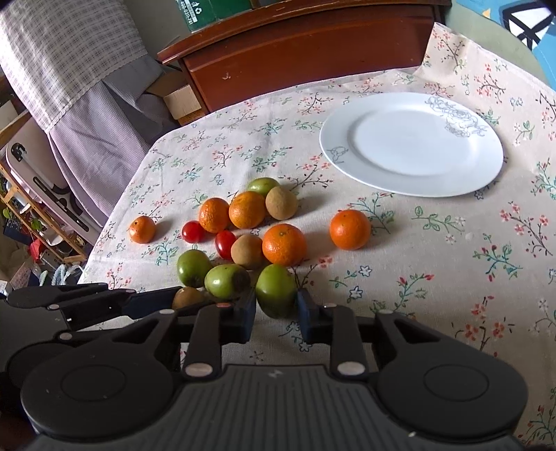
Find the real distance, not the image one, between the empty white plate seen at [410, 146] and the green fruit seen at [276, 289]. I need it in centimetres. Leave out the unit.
20.5

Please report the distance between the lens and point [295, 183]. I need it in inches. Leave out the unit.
10.1

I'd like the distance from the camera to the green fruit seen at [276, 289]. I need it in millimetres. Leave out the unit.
151

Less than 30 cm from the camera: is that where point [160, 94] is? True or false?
false

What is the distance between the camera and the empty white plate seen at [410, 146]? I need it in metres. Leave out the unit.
0.233

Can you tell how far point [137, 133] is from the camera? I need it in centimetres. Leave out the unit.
53.4

